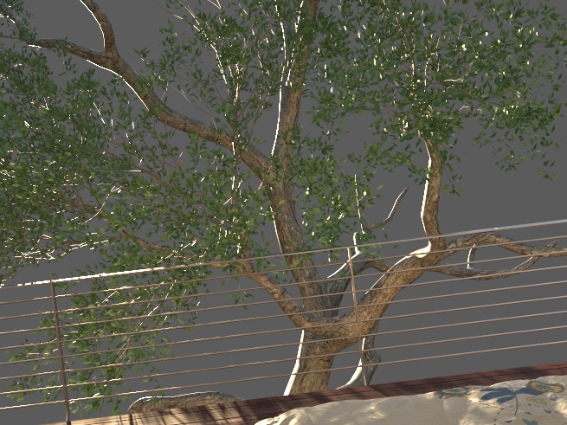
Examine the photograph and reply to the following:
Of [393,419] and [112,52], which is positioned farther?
[112,52]

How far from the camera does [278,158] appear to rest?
728cm

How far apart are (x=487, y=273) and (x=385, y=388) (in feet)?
33.2

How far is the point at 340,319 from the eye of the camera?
36.7 ft

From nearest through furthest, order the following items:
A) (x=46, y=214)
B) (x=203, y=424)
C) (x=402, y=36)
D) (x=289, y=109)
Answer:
(x=203, y=424) → (x=402, y=36) → (x=46, y=214) → (x=289, y=109)

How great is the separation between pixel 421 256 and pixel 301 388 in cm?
311

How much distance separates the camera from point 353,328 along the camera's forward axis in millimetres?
11199

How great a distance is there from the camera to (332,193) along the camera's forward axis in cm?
721

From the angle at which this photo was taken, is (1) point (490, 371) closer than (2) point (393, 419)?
No

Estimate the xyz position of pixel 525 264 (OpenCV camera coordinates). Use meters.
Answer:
(4.35, 0.92, 13.85)

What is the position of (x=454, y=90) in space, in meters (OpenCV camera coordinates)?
(1.69, -1.21, 7.51)

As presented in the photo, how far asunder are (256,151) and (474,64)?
247 inches

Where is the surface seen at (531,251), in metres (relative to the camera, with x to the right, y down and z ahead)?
(3.53, 0.55, 11.00)

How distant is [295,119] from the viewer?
40.3 feet

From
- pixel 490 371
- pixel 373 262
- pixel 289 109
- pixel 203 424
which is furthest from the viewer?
pixel 373 262

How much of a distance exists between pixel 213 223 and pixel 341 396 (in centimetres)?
316

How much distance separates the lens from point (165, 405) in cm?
1222

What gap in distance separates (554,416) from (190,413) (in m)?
2.50

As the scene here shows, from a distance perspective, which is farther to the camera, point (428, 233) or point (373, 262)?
point (373, 262)

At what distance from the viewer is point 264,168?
12311mm

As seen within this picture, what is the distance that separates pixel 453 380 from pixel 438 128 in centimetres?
284

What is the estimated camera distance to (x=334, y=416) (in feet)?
7.20

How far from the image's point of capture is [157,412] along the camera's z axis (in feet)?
13.9
